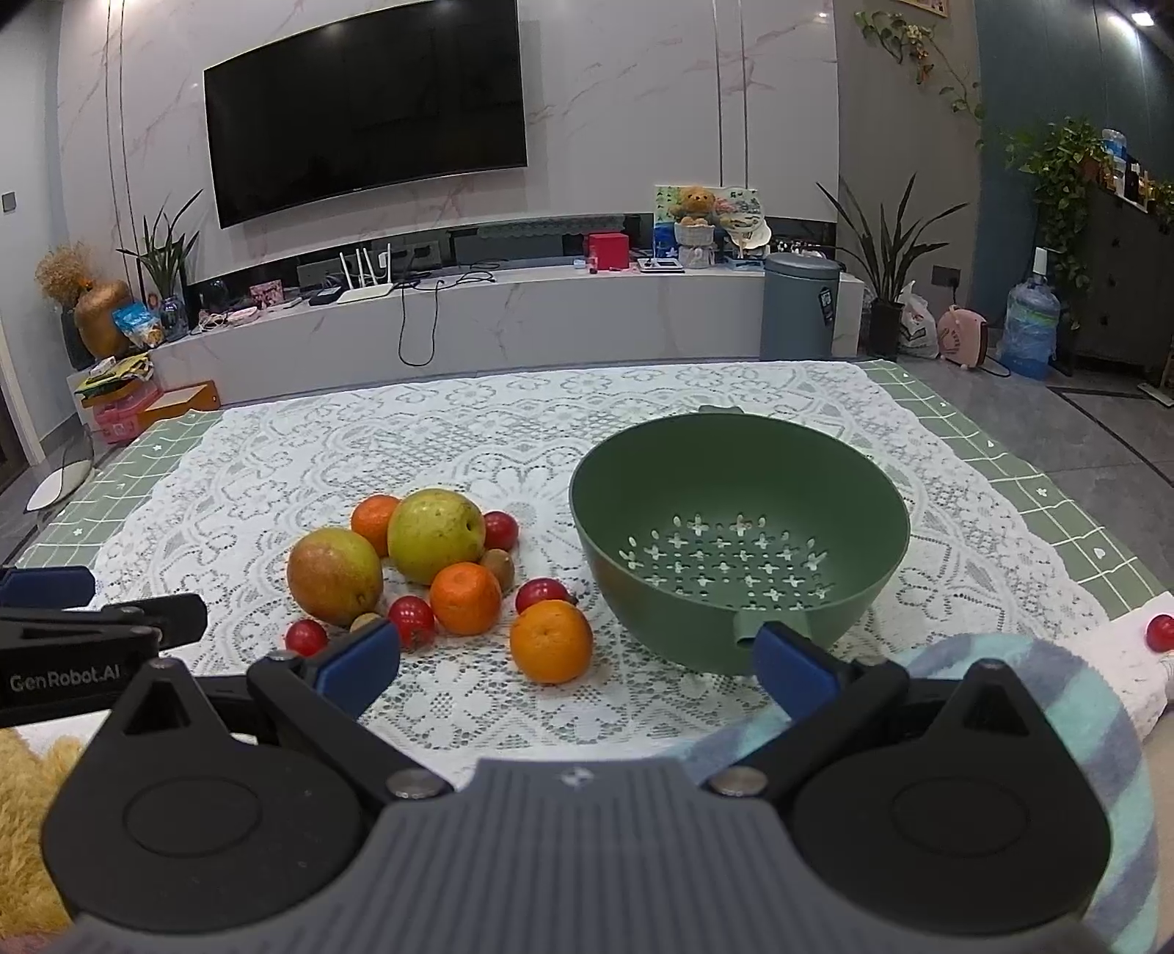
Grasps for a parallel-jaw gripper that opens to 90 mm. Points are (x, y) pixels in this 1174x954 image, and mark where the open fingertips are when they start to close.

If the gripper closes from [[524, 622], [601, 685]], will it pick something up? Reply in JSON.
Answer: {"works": true}

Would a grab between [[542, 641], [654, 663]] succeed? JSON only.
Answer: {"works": false, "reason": "finger_hits_object"}

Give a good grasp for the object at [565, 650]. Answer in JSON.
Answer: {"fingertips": [[496, 663], [611, 649]]}

